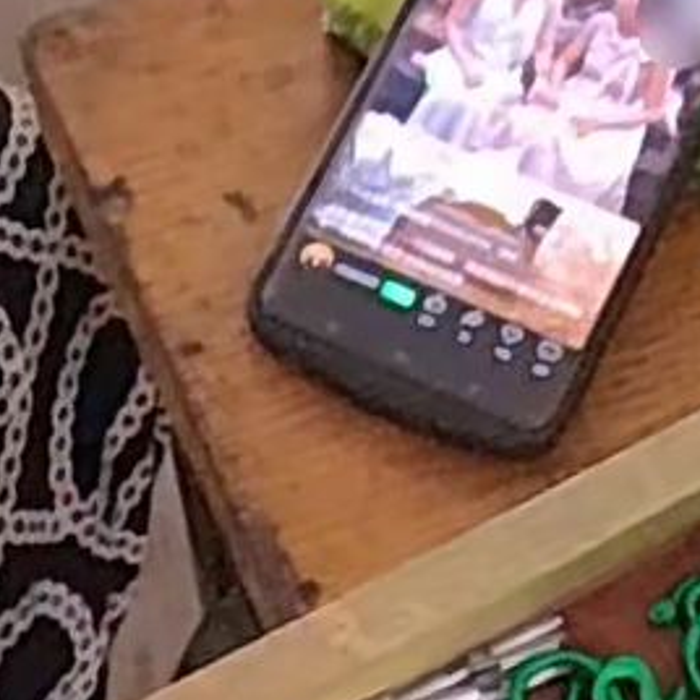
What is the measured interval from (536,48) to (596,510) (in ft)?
0.422

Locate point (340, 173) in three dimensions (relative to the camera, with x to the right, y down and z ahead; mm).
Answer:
(-2, -41, 399)

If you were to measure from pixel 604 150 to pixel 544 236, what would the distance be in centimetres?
2.5

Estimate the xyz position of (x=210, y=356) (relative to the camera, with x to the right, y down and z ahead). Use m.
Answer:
(-0.032, 0.002, 0.396)

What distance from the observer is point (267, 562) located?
14.48 inches

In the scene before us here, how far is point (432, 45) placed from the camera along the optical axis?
1.340 ft

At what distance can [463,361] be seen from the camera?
38.3 centimetres

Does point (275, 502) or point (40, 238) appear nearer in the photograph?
point (275, 502)

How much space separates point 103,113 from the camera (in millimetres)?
433

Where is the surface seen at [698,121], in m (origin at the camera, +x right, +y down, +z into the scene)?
(0.081, -0.053, 0.402)

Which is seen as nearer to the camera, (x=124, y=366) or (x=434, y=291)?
(x=434, y=291)

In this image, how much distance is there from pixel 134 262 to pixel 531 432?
4.15 inches

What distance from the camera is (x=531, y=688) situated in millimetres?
337

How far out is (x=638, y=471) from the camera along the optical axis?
0.334 m

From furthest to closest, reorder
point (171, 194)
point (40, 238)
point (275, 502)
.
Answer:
point (40, 238) > point (171, 194) > point (275, 502)

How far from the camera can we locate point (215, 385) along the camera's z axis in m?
0.393

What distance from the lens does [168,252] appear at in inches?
16.17

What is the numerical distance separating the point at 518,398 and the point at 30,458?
152mm

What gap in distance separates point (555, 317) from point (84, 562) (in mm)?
173

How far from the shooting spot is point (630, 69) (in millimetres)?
404

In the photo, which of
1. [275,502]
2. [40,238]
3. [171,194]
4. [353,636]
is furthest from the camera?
[40,238]

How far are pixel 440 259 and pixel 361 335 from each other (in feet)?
0.083
